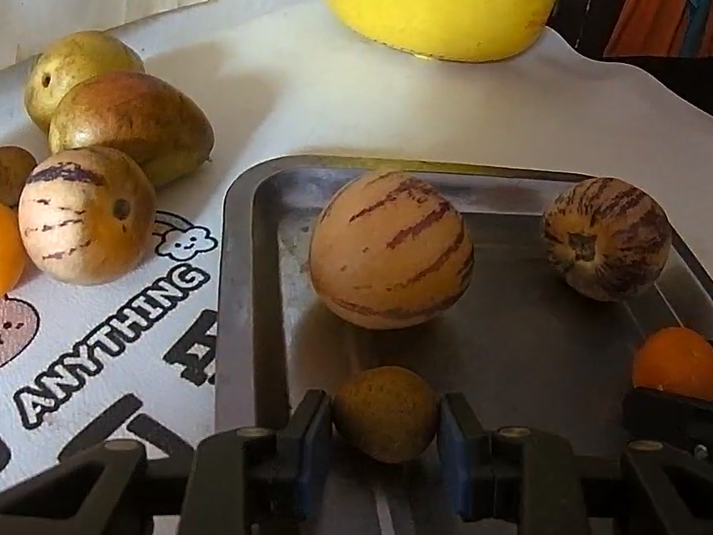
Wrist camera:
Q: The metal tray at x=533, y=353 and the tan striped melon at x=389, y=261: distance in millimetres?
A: The Euclidean distance from the metal tray at x=533, y=353 to the tan striped melon at x=389, y=261 measures 69 millimetres.
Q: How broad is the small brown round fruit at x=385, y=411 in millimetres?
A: The width across the small brown round fruit at x=385, y=411 works out to 28 millimetres.
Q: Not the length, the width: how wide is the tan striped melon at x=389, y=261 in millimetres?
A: Measured across, the tan striped melon at x=389, y=261 comes to 50 millimetres.
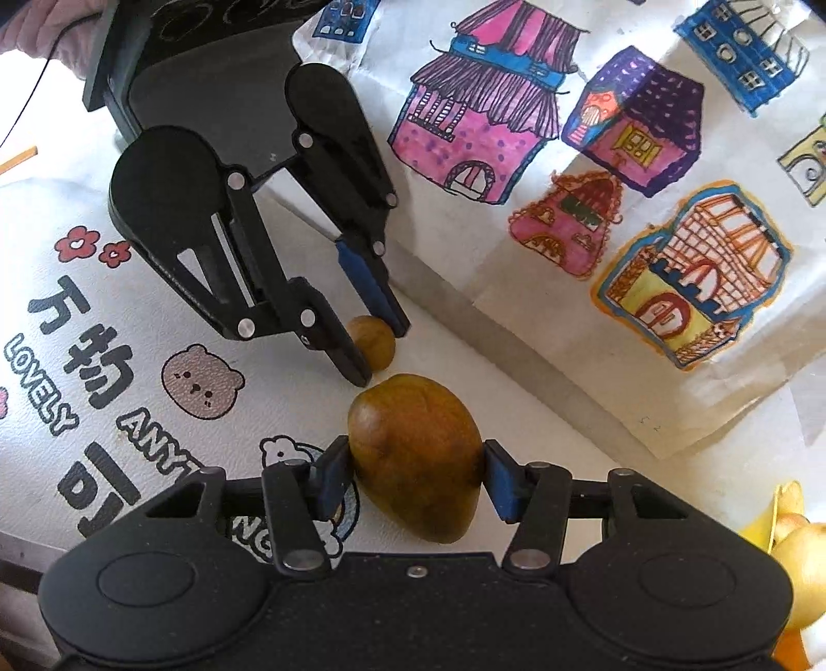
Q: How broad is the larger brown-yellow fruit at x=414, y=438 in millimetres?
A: The width across the larger brown-yellow fruit at x=414, y=438 works out to 45 millimetres.
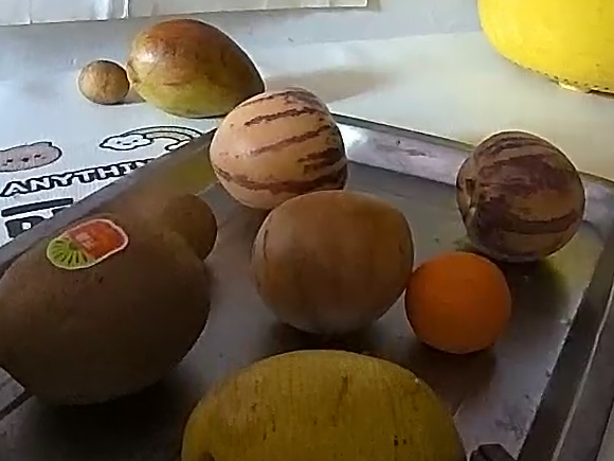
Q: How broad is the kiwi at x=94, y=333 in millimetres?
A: The width across the kiwi at x=94, y=333 works out to 61 millimetres.
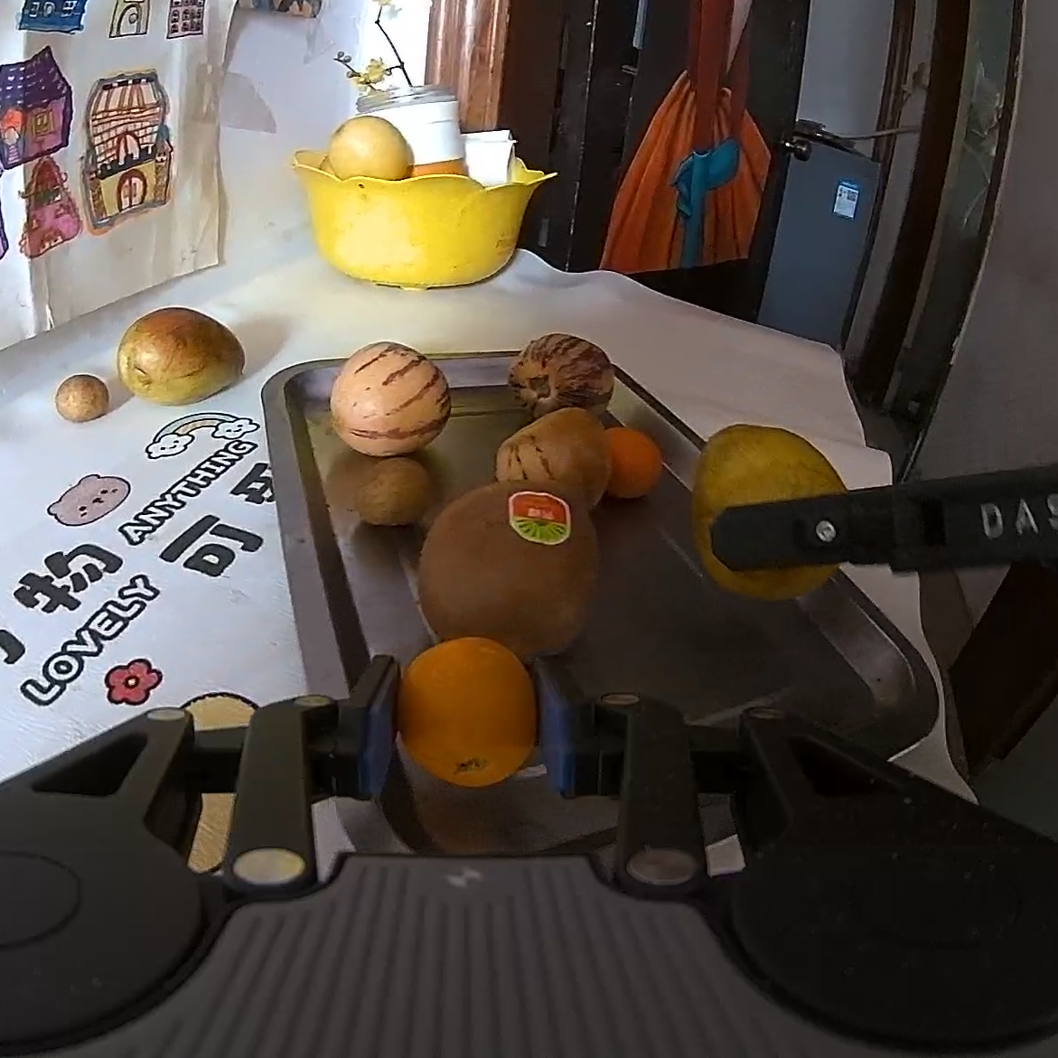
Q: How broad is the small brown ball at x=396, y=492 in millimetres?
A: The width across the small brown ball at x=396, y=492 works out to 29 millimetres.
